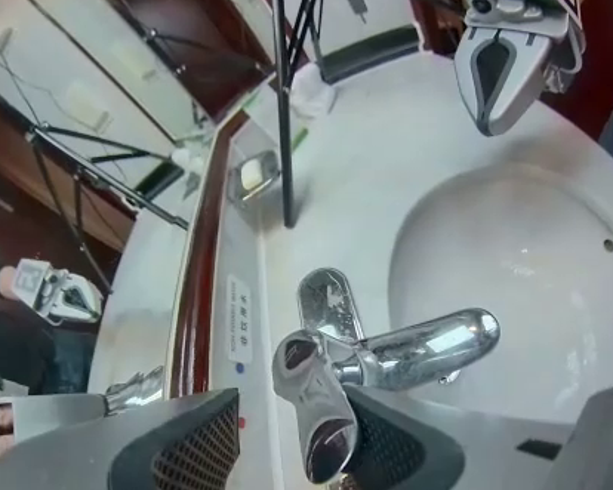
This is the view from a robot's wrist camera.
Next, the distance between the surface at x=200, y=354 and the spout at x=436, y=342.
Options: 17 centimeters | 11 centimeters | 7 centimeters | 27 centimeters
17 centimeters
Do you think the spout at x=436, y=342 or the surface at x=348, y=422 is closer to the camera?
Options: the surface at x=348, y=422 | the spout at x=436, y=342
the surface at x=348, y=422
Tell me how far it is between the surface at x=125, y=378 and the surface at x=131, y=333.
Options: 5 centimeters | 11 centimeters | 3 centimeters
11 centimeters
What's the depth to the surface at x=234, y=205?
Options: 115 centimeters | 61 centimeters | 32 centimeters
32 centimeters
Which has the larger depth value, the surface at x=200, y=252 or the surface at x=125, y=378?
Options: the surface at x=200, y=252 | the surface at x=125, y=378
the surface at x=125, y=378
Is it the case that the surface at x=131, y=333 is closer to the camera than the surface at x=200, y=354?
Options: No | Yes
No
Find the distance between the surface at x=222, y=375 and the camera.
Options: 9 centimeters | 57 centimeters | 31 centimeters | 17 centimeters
17 centimeters
